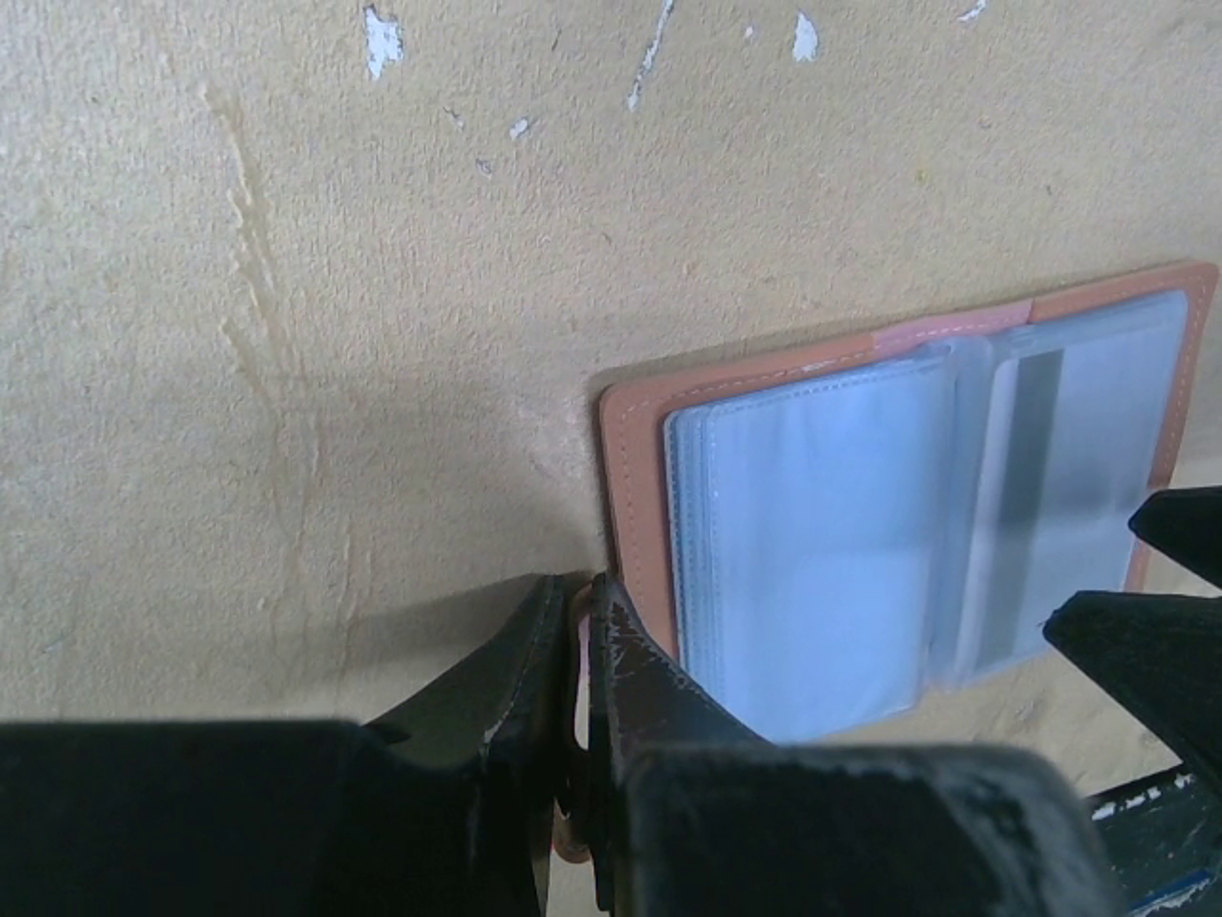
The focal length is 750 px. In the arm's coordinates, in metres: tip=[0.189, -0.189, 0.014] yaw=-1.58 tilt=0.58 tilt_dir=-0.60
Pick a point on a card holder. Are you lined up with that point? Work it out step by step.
Card holder: pixel (884, 524)
Where the gripper would land: (573, 580)
Gap right in the picture ≈ 0.071 m
Gap up in the picture ≈ 0.005 m
Picture right, in the arm's axes = (cos(yaw), sin(yaw)) = (cos(-1.58), sin(-1.58)) = (-0.009, -1.000)
Picture up, in the arm's axes = (-sin(yaw), cos(yaw)) = (1.000, -0.009)
Move = gap right × picture right + gap up × picture up = 0.071 × (-0.009, -1.000) + 0.005 × (1.000, -0.009) = (0.004, -0.071) m
New position = tip + move = (0.189, -0.189) + (0.004, -0.071) = (0.193, -0.260) m
Distance to move = √(0.004² + (-0.071)²) = 0.071 m
Lined up (within 0.02 m)? 0.071 ≥ 0.02, so no
